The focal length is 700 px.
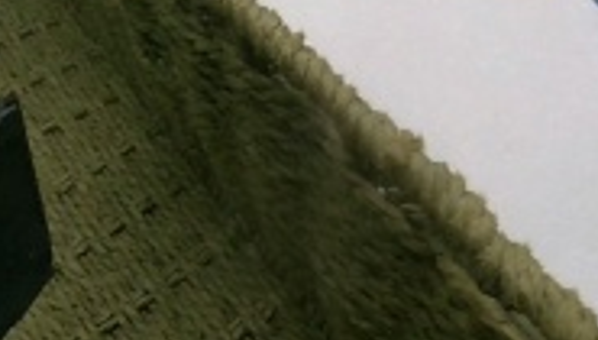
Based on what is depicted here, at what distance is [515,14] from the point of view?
28.4 centimetres

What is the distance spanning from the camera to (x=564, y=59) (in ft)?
0.885

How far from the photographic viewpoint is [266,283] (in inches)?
8.36

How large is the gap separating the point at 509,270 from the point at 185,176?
0.163 m

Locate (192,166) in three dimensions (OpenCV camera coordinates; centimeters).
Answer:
(-3.4, -0.1, 23.3)

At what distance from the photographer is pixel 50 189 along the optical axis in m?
0.233

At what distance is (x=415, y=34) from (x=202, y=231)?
0.390 ft

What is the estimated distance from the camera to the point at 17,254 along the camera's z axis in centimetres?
8.5

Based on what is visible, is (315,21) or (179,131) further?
(315,21)

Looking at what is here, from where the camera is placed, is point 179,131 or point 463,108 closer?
point 179,131

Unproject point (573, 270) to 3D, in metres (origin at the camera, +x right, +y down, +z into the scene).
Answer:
(0.088, 0.032, 0.216)

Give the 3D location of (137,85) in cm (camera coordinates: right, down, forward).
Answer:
(-5.3, -2.8, 23.9)

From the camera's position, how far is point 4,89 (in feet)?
0.845

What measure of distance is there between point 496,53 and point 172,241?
0.473 ft

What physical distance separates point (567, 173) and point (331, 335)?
105mm

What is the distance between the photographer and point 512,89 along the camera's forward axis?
0.260 meters

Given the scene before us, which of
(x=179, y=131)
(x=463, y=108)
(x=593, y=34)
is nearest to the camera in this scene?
(x=179, y=131)

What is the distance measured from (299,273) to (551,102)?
0.129 metres

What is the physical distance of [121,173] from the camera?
0.237 m

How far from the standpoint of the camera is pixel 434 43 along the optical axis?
274 mm

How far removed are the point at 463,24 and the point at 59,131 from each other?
0.159m

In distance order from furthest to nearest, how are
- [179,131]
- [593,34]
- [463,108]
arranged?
[593,34] → [463,108] → [179,131]

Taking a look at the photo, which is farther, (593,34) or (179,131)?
(593,34)
